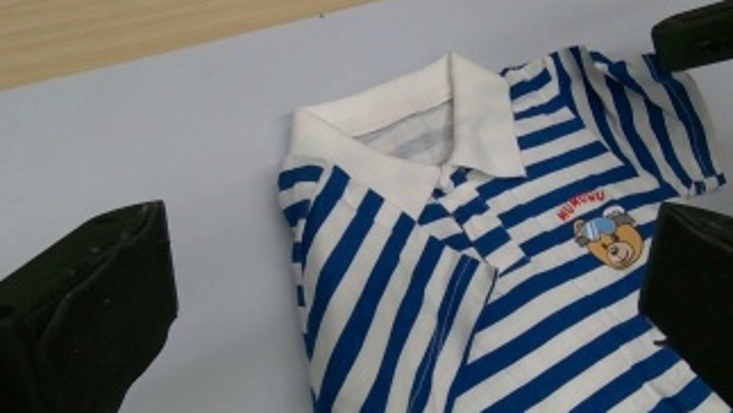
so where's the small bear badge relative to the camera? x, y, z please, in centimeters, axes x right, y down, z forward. (12.6, 1.2, 26.6)
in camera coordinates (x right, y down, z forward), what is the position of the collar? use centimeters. (1.9, -5.6, 27.2)
